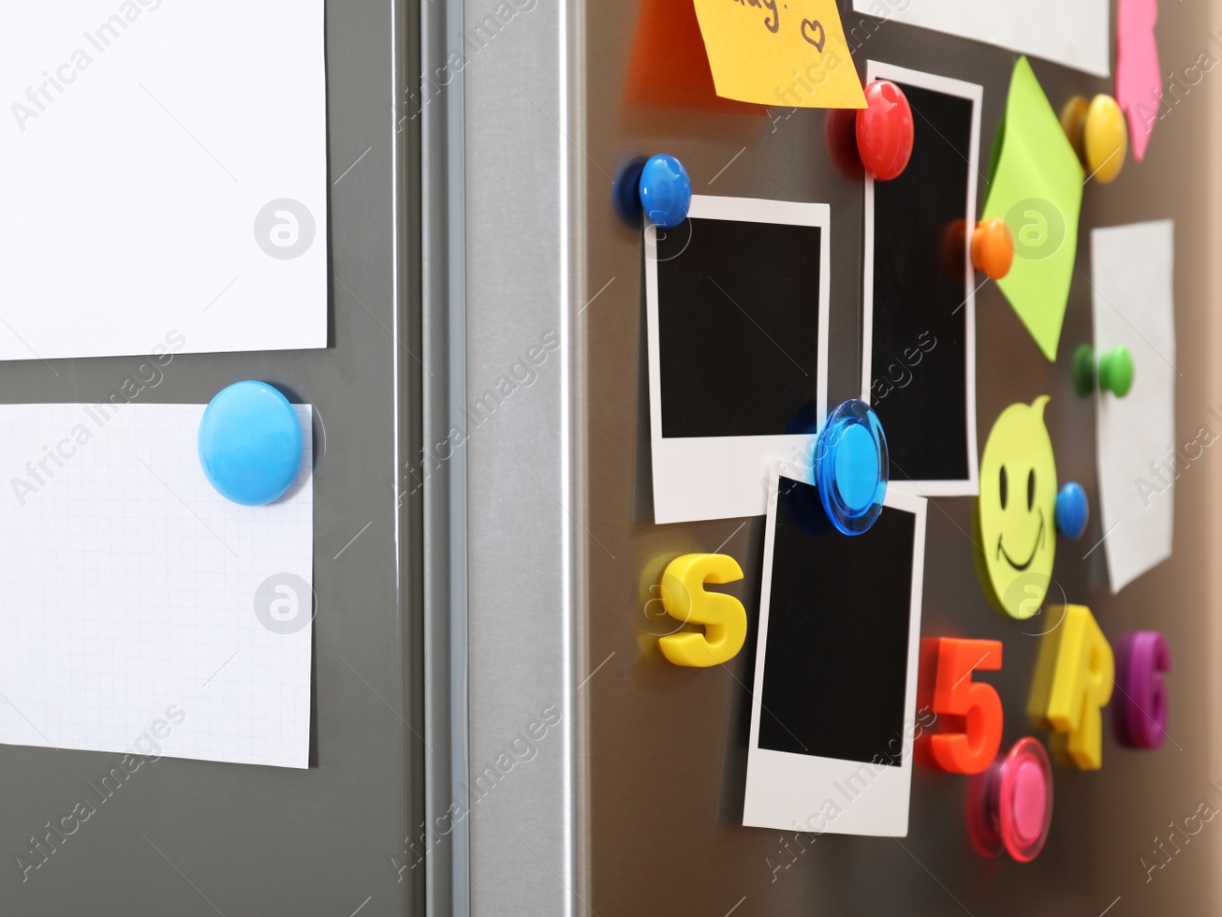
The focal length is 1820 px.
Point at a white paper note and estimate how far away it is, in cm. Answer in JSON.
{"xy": [1149, 397], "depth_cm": 70.8}
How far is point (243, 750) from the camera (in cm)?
51.6
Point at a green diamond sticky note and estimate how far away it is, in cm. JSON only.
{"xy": [1037, 207], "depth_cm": 63.5}
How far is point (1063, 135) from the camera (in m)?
0.65
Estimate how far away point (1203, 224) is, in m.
0.74
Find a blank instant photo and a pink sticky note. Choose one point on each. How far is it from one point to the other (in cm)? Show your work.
Blank instant photo: at (926, 291), depth ≈ 58.4 cm
Pink sticky note: at (1137, 60), depth ≈ 70.0 cm
Gap in the image plane ≈ 14.6 cm
Depth gap = 70.0 − 58.4 = 11.6 cm
Total distance = √(gap in the image plane² + depth gap²) = √(14.6² + 11.6²) = 18.6 cm
